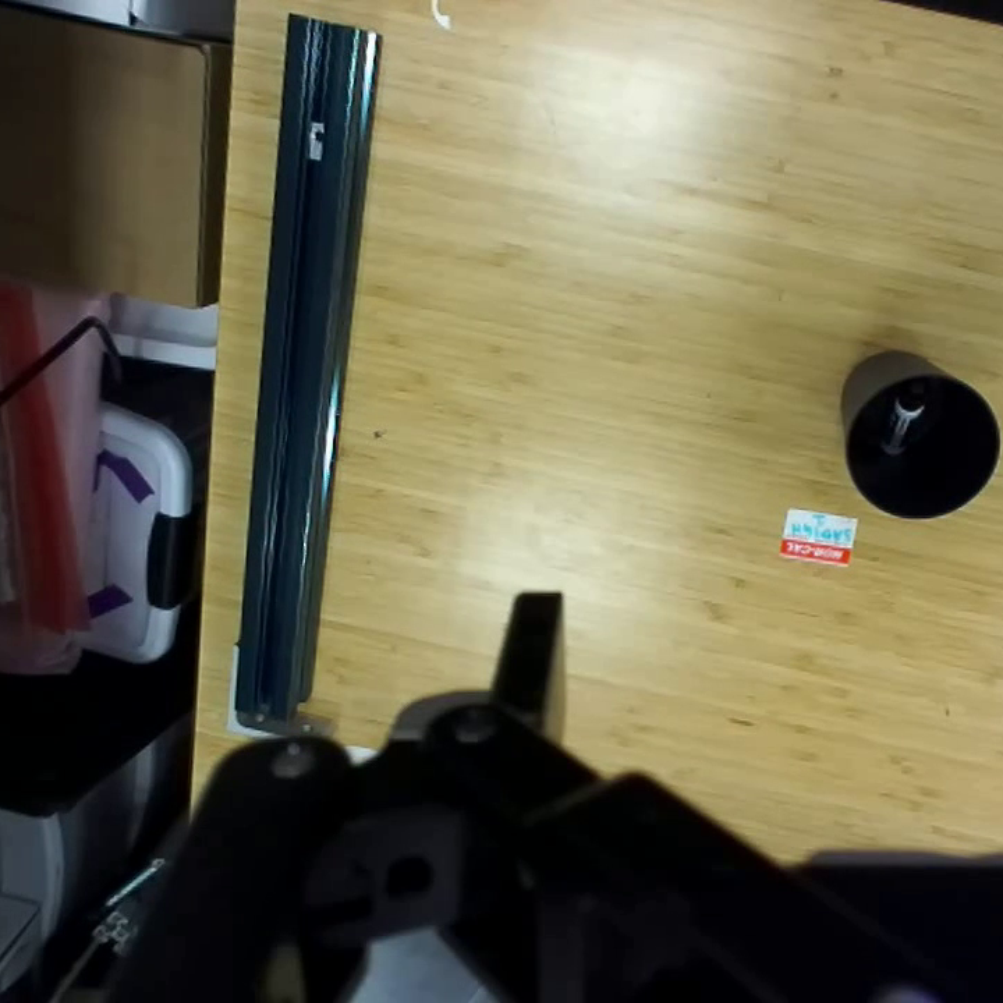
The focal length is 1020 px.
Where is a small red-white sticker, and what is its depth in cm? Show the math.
Location: (814, 534)
Opposite edges: (783, 532), (853, 543)
Size in the image = sqrt((853 - 783)^2 + (543 - 532)^2) = 71 px
Physical size ≈ 5.3 cm
Depth = focal length * physical size / size in the image = 1020 * 5.3 / 71 = 76.1 cm
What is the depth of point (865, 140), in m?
0.66
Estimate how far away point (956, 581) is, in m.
0.76
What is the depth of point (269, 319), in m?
0.71
